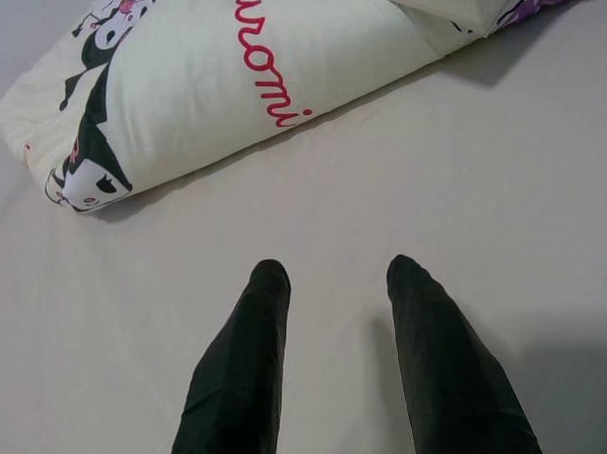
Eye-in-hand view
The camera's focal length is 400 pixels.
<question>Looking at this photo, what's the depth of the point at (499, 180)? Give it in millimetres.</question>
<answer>It's about 205 millimetres away.</answer>
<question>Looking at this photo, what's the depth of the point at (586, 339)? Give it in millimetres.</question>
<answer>It's about 156 millimetres away.</answer>
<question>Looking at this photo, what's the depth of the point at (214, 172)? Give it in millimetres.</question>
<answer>It's about 354 millimetres away.</answer>
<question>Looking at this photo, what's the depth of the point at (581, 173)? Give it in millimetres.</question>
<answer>It's about 184 millimetres away.</answer>
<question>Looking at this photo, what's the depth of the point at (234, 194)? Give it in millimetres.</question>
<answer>It's about 324 millimetres away.</answer>
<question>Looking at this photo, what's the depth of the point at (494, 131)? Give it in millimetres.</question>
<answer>It's about 220 millimetres away.</answer>
